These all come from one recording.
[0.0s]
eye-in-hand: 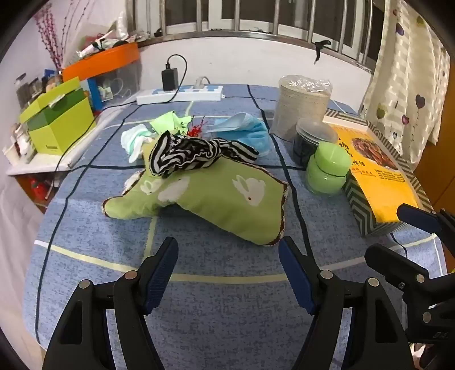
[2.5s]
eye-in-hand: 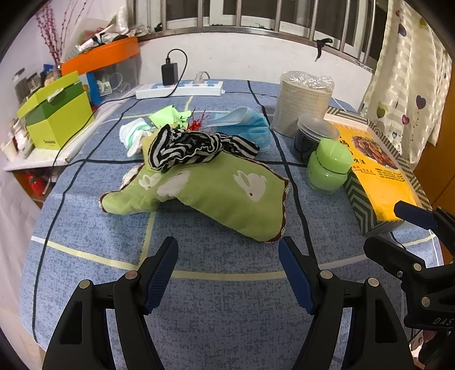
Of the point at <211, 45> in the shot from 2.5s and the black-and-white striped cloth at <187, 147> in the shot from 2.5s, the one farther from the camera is the point at <211, 45> in the shot from 2.5s.
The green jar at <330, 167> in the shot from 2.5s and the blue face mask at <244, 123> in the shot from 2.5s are 0.121 m apart.
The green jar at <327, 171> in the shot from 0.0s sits 0.187 m from the camera.
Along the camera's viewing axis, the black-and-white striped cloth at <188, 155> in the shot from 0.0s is 0.164 m out.
